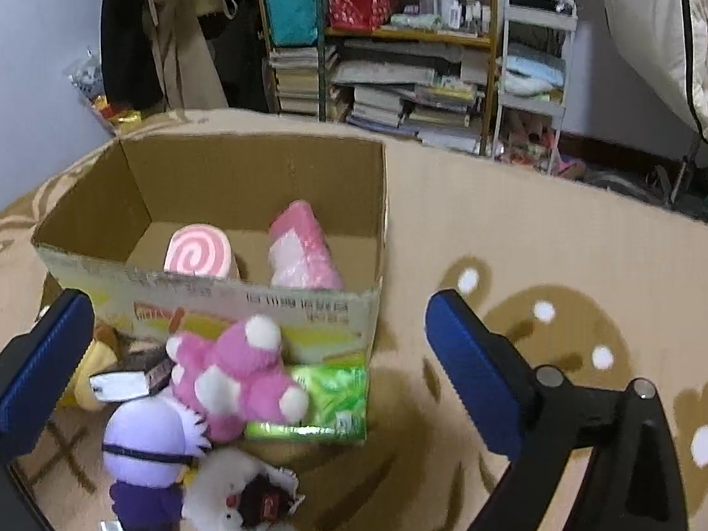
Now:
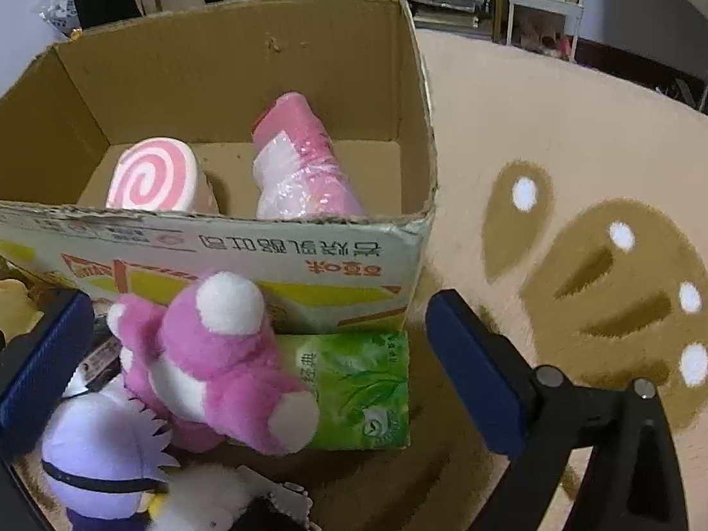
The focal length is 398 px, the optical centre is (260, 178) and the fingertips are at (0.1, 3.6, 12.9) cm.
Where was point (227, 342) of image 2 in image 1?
[260, 355]
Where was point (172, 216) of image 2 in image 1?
[222, 280]
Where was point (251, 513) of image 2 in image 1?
[257, 483]
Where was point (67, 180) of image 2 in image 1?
[118, 244]
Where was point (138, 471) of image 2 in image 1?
[181, 449]
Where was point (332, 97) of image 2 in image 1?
[330, 206]
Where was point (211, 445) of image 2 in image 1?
[235, 434]
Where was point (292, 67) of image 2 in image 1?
[302, 182]
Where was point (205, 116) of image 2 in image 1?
[235, 210]
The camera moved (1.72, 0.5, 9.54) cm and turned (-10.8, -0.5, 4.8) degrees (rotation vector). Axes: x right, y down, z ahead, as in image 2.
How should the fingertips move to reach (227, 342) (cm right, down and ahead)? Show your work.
Match in image 1: (260, 355)
Lens distortion: too large to triangulate
Depth by eye: about 11.0 cm
Right of the camera: about -1.0 cm
Down from the camera: about 4.9 cm
Offset = (right, down, depth) - fingertips = (-1.0, 4.9, 11.0) - (0.1, 3.6, 12.9) = (-1.1, 1.3, -1.9) cm
Would closing now pinch that exact spot? yes
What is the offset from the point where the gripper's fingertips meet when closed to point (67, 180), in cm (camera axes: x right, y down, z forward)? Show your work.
Match in image 1: (118, 244)
Lens distortion: too large to triangulate
Depth by eye: about 28.0 cm
Right of the camera: about -14.8 cm
Down from the camera: about 0.1 cm
Offset = (right, down, depth) - fingertips = (-14.8, 0.1, 28.0) - (0.1, 3.6, 12.9) = (-14.9, -3.5, 15.1) cm
Would closing now pinch that exact spot? no
